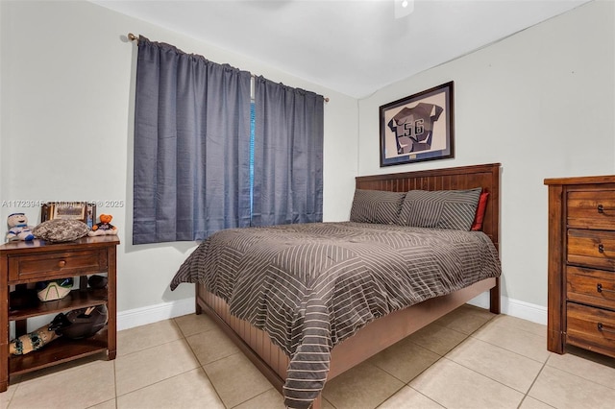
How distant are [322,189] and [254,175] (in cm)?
90

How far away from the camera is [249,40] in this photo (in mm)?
2350

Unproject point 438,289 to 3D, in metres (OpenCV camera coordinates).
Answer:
(0.72, 0.47, 1.46)

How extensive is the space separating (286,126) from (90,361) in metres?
2.38

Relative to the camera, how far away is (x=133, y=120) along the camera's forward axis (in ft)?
6.66

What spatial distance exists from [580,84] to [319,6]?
197 cm

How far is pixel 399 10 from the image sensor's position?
1.96 m

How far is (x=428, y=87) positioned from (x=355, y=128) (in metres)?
1.01

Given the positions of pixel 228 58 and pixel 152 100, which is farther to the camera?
pixel 228 58

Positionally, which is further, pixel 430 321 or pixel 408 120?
pixel 408 120

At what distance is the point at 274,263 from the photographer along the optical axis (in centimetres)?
122

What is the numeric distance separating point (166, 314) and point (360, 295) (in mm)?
1804

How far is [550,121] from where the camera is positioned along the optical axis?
2059mm

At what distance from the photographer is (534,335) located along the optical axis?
1884mm

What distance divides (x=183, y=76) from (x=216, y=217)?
3.89 feet

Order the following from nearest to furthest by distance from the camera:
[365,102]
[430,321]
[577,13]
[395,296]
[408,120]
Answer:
1. [395,296]
2. [430,321]
3. [577,13]
4. [408,120]
5. [365,102]

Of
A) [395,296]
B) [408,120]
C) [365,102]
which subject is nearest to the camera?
[395,296]

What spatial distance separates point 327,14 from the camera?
2023 millimetres

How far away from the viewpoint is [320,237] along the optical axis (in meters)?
1.74

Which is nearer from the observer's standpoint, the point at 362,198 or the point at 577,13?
the point at 577,13

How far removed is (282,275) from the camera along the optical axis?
115 cm

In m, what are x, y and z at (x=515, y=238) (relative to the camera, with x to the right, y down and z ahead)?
(1.74, 0.28, 2.23)

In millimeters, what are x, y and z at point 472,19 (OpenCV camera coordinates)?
(1277, -1434, 2074)
